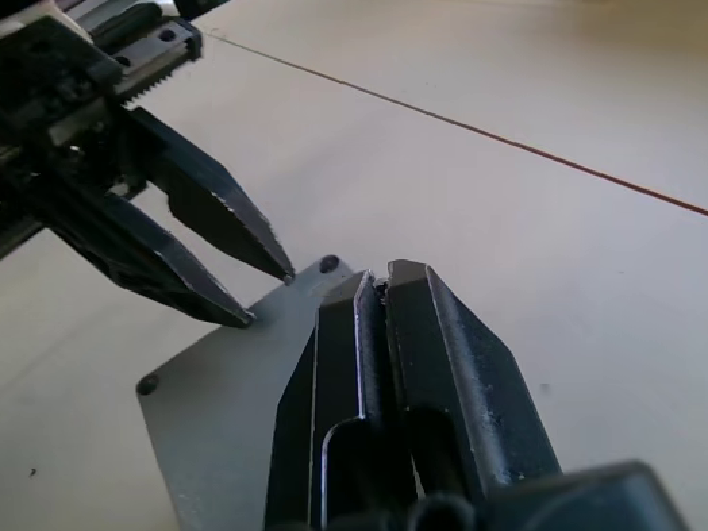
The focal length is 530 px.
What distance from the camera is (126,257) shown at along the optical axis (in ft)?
0.483

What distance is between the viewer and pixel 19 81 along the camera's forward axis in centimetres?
14.0

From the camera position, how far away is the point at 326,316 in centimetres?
7.9

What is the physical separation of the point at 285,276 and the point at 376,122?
185 mm

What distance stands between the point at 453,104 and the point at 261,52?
0.756 ft

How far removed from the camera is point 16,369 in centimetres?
27.6

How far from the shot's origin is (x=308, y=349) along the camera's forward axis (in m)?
0.076

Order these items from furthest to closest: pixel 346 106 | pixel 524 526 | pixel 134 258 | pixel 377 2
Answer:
pixel 377 2, pixel 346 106, pixel 134 258, pixel 524 526

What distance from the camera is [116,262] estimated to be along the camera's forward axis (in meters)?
0.148

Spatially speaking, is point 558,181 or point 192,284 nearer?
point 192,284

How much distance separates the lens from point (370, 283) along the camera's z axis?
0.089 metres

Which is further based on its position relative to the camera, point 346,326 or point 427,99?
point 427,99

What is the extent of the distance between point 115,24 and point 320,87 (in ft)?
0.707

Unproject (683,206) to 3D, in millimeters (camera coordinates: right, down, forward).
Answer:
(139, -25, 224)

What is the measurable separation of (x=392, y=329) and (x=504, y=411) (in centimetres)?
1.9

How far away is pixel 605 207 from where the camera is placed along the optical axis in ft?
0.755

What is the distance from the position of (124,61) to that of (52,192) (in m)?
0.045

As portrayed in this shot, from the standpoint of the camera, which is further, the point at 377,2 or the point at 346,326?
the point at 377,2

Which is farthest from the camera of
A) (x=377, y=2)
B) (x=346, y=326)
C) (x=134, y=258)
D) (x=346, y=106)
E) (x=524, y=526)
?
(x=377, y=2)

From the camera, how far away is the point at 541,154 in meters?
0.266

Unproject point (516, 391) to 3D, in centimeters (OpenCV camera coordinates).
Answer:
(2.1, 1.6, 6.8)

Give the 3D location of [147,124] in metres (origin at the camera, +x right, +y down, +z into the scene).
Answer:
(-0.064, -0.044, 0.164)

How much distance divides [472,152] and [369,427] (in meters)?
0.234
